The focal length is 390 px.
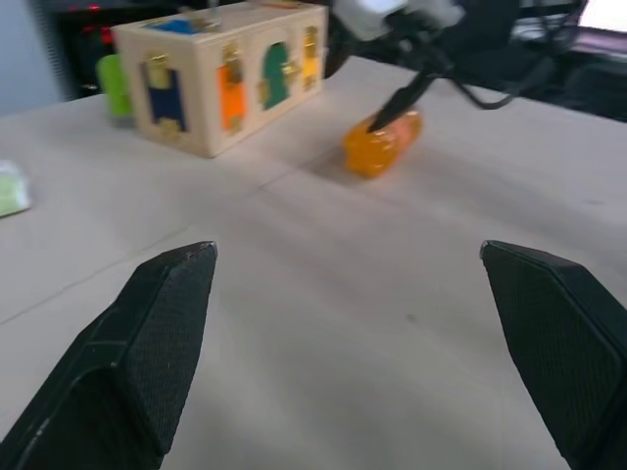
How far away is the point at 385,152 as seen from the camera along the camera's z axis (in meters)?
0.366

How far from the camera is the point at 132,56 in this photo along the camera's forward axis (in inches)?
14.58

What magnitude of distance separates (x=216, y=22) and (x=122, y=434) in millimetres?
451

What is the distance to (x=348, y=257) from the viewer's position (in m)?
0.293

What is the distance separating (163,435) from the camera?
2.64 inches

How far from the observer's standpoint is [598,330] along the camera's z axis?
0.060 meters

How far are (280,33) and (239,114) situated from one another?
118 mm

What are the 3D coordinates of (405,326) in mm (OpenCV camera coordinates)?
(55, 56, 236)

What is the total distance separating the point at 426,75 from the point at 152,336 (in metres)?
0.312

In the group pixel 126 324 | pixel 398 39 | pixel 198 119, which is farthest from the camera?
pixel 198 119

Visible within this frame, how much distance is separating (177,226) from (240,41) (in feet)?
0.720

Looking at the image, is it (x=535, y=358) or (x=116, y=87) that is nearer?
(x=535, y=358)

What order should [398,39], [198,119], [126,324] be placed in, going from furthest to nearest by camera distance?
[198,119]
[398,39]
[126,324]

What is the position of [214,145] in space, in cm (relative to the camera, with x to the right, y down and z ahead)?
(-10.8, -9.7, 41.4)

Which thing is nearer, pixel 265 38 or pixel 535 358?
pixel 535 358

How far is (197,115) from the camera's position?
389 millimetres

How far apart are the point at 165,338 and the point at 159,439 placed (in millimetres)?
17

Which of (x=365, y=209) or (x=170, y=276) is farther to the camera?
(x=365, y=209)

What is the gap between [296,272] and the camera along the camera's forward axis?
0.914ft

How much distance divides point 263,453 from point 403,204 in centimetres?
24.3

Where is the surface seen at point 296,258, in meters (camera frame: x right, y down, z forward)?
(-0.014, 0.017, 0.292)

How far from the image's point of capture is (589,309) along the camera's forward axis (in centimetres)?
6.3

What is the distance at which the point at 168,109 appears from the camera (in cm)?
39.6
